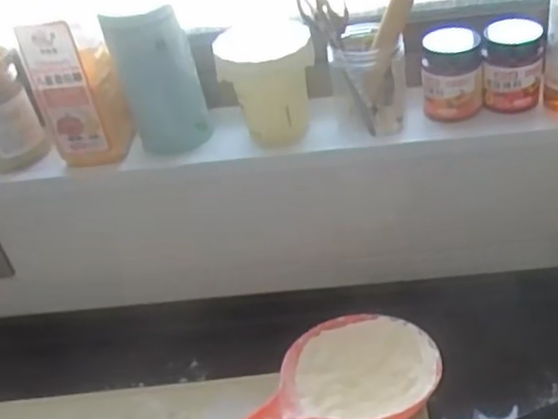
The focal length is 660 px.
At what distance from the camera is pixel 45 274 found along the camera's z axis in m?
0.887

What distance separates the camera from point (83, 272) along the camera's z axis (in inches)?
34.88

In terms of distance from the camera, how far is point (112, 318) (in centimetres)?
83.1

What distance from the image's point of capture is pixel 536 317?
73.6 cm

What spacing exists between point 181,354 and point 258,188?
0.788 feet

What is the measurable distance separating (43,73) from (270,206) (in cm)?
31.3

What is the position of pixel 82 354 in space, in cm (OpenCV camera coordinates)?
(-23.8, 18.1, 84.4)

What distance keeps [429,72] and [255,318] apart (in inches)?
14.78

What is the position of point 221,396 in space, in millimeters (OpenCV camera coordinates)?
(-66, 223, 782)

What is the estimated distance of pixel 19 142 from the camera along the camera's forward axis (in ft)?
2.762

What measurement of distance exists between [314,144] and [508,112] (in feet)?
0.747

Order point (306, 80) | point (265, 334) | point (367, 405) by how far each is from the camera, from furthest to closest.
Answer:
1. point (265, 334)
2. point (306, 80)
3. point (367, 405)

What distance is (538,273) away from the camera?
29.27 inches

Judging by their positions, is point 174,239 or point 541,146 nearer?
point 541,146

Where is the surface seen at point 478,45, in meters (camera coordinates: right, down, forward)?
(0.226, -0.182, 0.740)

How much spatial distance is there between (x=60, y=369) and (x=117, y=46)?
39.5cm

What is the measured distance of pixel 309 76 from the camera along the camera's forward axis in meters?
0.780

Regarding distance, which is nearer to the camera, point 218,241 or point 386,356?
point 386,356

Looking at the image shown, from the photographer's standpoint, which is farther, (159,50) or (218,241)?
(218,241)

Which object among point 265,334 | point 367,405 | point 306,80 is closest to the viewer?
point 367,405

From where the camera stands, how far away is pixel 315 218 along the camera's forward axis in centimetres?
93.4

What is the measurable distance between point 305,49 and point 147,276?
1.180 ft

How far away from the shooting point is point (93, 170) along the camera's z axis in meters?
0.840
